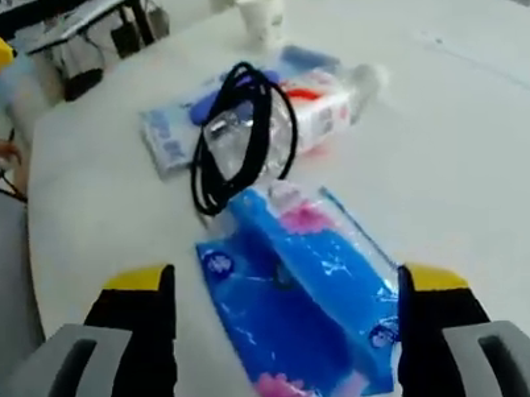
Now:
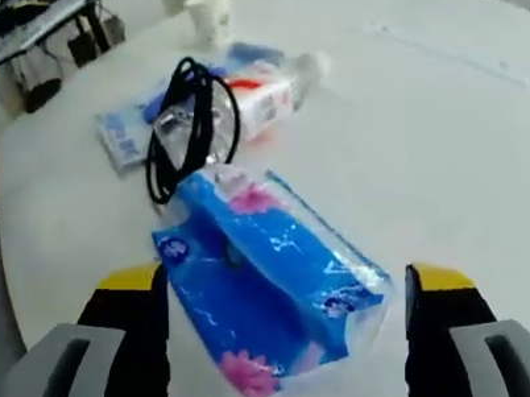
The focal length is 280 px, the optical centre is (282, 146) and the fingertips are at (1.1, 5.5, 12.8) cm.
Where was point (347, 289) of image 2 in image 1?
[394, 318]
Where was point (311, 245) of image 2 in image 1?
[363, 271]
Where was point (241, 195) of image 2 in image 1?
[293, 212]
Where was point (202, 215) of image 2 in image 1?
[253, 233]
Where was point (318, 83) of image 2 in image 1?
[376, 96]
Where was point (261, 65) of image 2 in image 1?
[320, 74]
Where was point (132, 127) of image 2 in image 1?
[177, 127]
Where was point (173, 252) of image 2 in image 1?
[217, 267]
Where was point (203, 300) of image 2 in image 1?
[245, 319]
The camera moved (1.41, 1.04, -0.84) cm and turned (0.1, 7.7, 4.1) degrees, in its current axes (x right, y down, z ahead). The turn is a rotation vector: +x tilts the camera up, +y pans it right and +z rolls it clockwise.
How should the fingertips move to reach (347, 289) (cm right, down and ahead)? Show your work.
Same point in image 1: (394, 318)
Lens distortion: too large to triangulate
Depth ≈ 13.8 cm
Right of the camera ≈ 3.6 cm
Down from the camera ≈ 7.9 cm
From the fingertips = (right, down, depth) - fingertips = (3.6, 7.9, 13.8) - (1.1, 5.5, 12.8) = (2.5, 2.4, 1.0) cm
Between the fingers? no
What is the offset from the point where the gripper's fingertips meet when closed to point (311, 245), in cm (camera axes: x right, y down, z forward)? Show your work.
Same point in image 1: (363, 271)
Lens distortion: too large to triangulate
Depth ≈ 15.7 cm
Right of the camera ≈ 1.7 cm
Down from the camera ≈ 5.8 cm
From the fingertips = (right, down, depth) - fingertips = (1.7, 5.8, 15.7) - (1.1, 5.5, 12.8) = (0.6, 0.3, 2.9) cm
Between the fingers? no
